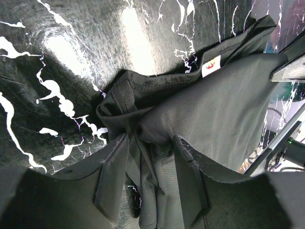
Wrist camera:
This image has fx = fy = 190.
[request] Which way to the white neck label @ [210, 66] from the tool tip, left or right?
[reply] right
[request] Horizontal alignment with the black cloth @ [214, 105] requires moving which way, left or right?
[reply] right
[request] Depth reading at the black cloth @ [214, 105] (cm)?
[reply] 18.9 cm
